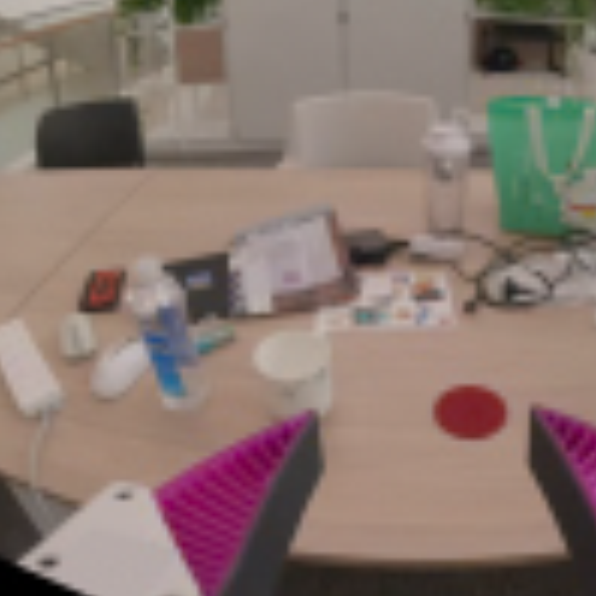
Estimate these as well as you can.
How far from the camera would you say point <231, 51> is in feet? 10.0 feet from the camera.
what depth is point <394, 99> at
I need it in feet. 4.3 feet from the camera.
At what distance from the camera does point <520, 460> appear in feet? Depth: 1.8 feet.
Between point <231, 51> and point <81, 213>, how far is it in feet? The distance is about 7.3 feet.
